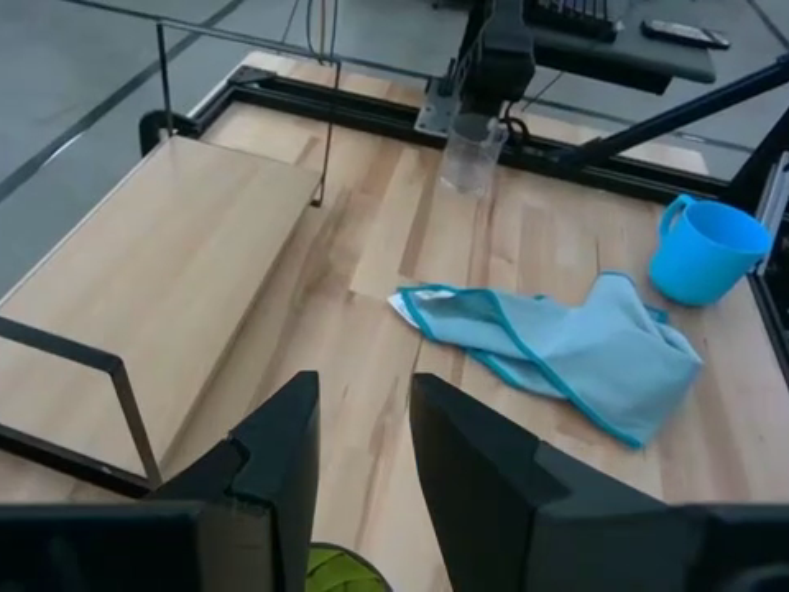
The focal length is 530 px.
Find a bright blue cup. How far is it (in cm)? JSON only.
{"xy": [714, 245], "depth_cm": 56.5}
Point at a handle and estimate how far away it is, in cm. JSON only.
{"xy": [684, 199], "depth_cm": 62.6}
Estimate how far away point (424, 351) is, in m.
0.546
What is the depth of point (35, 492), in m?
0.415
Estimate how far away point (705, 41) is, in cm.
101.8
